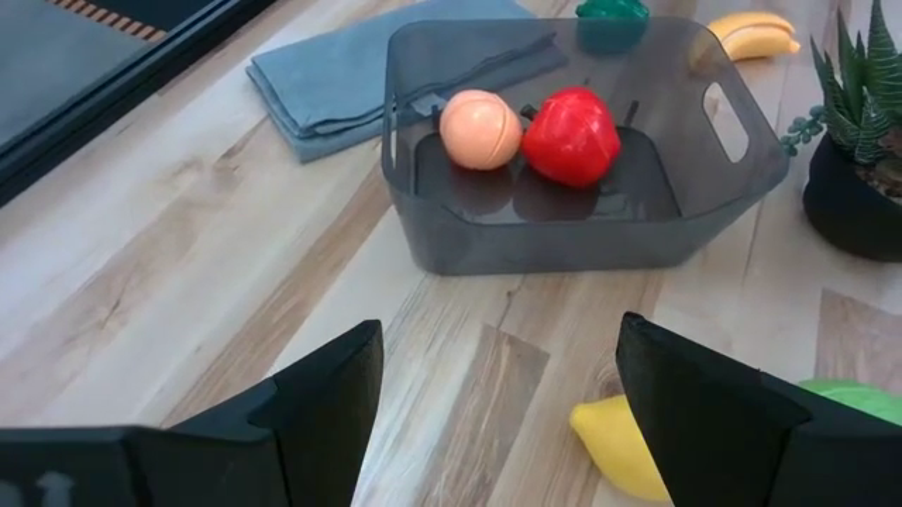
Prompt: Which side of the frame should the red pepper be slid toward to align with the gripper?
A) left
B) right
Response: A

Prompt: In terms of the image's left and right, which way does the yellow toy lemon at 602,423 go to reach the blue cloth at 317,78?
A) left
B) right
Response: A

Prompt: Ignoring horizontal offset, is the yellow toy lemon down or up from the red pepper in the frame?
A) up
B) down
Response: B

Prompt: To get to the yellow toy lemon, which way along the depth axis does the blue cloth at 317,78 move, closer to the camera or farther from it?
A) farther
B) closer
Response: B

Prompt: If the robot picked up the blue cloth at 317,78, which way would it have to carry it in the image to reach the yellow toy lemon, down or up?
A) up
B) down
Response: B

